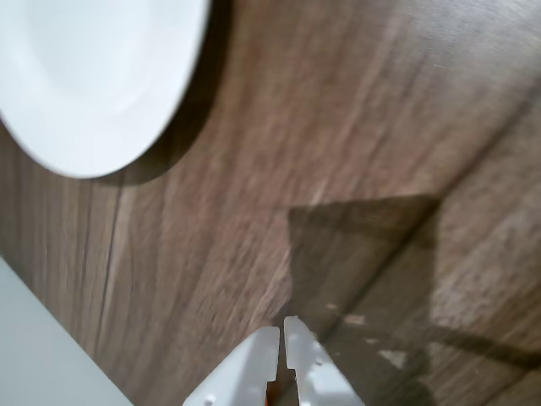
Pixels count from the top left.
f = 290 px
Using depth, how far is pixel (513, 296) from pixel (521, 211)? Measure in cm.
2.7 centimetres

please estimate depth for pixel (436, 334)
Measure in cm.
10.4 centimetres

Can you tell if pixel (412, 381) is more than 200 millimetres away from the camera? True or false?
false

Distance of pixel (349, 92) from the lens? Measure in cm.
10.0 centimetres

